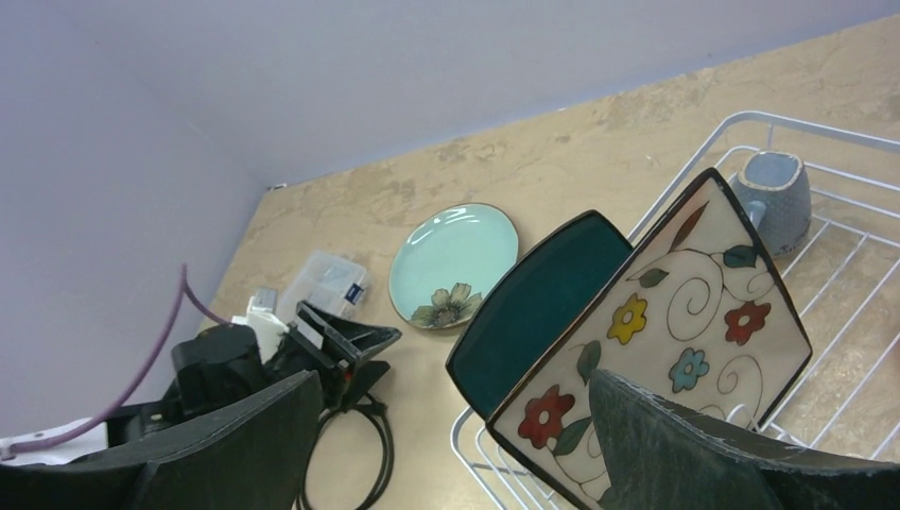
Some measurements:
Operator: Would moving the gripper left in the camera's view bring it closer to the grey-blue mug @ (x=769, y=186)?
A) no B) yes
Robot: A)
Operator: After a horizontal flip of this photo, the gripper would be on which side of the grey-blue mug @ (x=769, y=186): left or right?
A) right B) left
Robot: A)
